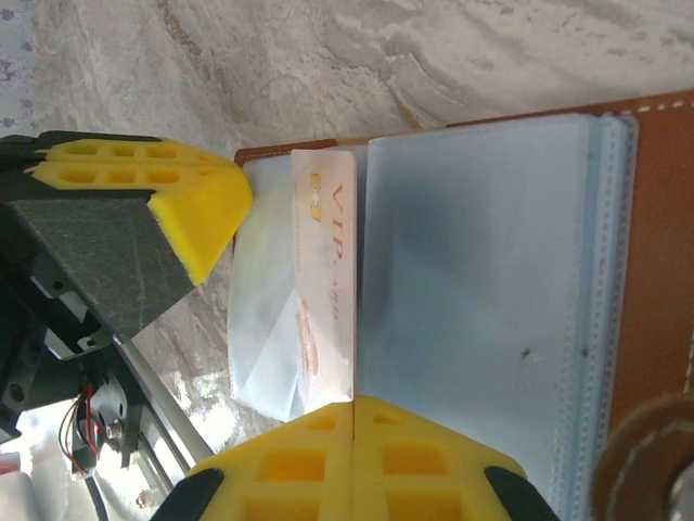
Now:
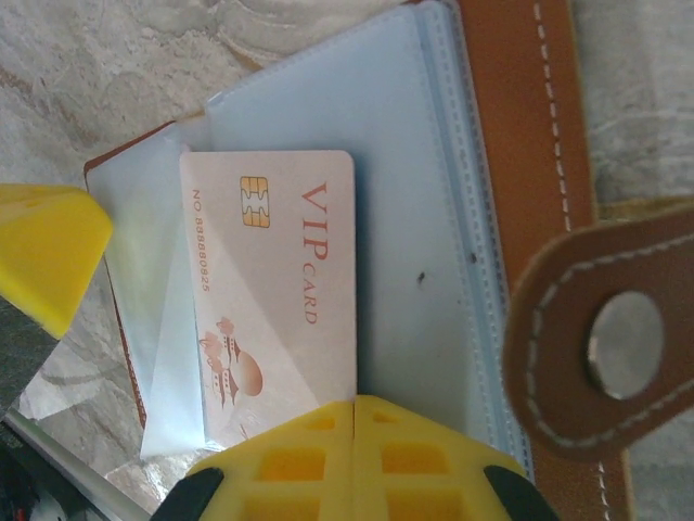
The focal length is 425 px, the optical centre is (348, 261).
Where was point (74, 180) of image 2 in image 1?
[214, 145]
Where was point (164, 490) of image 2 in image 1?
[216, 419]
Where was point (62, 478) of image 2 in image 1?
[129, 372]
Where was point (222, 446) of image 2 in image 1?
[287, 415]
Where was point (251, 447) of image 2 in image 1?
on the gripper
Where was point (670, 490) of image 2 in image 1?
out of view
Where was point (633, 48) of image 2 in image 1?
out of view
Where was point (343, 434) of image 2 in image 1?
on the gripper
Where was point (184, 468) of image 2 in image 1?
[241, 411]
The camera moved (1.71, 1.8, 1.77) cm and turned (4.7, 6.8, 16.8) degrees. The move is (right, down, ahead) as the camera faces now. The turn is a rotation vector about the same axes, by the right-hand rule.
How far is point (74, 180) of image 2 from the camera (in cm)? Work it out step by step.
Match in image 1: (214, 145)
Lens distortion: small
With the camera's turn undone = (214, 145) rotated by (-4.7, -6.8, -16.8) degrees = (135, 229)
Disparity in x = 135 - 74 = 61 px
Pixels from centre = 135 - 348 = -213 px
Depth = (focal length * move right - pixels from centre * move ahead) / disparity = (425 * 1.71 - (-213) * 1.77) / 61 = (726.75 - (-377.01)) / 61 = 1103.76 / 61 = 18.1 cm
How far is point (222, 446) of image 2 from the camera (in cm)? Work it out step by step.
Match in image 1: (287, 415)
Lens distortion: small
With the camera's turn undone = (287, 415) rotated by (-4.7, -6.8, -16.8) degrees = (288, 478)
Disparity in x = 288 - 222 = 66 px
Pixels from centre = 288 - 348 = -60 px
Depth = (focal length * move right - pixels from centre * move ahead) / disparity = (425 * 1.71 - (-60) * 1.77) / 66 = (726.75 - (-106.2)) / 66 = 832.95 / 66 = 12.6 cm
